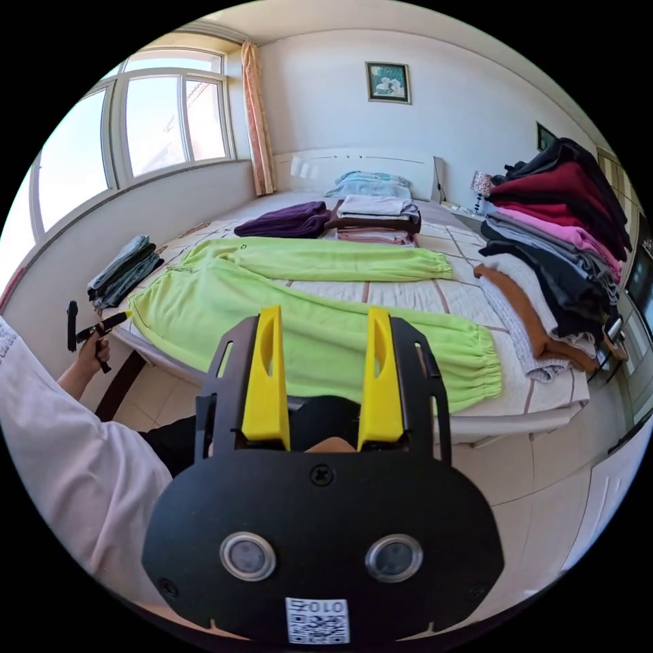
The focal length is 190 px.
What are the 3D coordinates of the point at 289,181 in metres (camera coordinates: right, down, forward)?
(-0.461, -1.885, 1.912)

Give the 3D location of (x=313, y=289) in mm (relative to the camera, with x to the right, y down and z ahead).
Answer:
(-31, -103, 445)

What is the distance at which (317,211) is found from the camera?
0.685m

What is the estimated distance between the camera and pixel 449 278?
0.462m

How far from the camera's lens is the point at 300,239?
655 millimetres

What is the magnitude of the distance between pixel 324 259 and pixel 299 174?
2.167 meters

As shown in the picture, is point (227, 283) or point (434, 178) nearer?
point (227, 283)

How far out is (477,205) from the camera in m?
1.508

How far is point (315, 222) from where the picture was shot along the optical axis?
654 millimetres

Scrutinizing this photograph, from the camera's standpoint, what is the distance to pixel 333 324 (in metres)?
0.362

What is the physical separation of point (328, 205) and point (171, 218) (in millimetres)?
1217

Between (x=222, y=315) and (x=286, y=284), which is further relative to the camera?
(x=286, y=284)

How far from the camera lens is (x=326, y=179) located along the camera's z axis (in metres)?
1.830

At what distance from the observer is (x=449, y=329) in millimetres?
322

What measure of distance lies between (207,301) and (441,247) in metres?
0.822

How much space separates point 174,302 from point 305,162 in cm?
233.5

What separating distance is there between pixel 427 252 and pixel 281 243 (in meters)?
0.516

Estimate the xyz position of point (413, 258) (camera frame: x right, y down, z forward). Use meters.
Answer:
(0.251, -0.212, 0.490)

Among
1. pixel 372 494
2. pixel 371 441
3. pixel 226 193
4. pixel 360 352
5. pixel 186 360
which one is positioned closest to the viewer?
pixel 372 494

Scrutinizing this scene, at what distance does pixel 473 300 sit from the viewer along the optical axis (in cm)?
40.2

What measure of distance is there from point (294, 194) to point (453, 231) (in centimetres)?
172.8

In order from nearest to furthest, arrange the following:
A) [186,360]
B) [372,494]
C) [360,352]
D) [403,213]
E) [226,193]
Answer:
[372,494], [360,352], [186,360], [403,213], [226,193]

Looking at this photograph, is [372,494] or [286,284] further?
[286,284]
